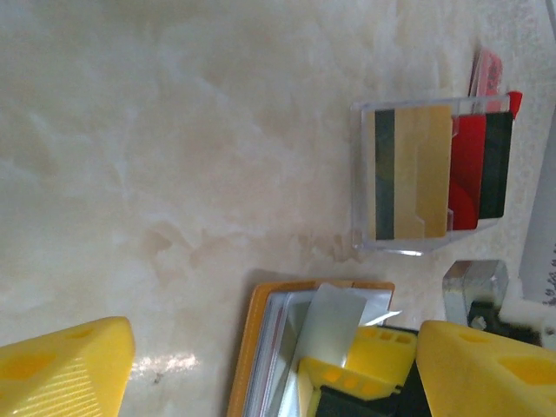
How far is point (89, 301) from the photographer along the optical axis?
0.136m

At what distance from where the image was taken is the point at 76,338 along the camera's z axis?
0.253 feet

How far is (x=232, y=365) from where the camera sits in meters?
0.192

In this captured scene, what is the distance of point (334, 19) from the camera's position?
20.9 centimetres

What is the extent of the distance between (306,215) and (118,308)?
0.120m

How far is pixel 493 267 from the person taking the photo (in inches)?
6.32

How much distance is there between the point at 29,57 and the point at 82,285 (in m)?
0.083

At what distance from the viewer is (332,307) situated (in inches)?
8.70

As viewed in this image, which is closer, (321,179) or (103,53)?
(103,53)

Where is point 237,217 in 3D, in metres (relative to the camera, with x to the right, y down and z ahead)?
(-0.018, 0.003, 0.181)

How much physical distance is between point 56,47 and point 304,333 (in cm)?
18.9

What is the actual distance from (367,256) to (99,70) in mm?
221

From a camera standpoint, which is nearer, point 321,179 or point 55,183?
point 55,183

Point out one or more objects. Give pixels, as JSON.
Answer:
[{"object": "clear stand", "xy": [360, 174]}]

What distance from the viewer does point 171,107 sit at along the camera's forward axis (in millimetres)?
148

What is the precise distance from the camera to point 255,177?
18.5 centimetres

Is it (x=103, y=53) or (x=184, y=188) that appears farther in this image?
(x=184, y=188)

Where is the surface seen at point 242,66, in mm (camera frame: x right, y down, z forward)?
(-15, -72, 169)
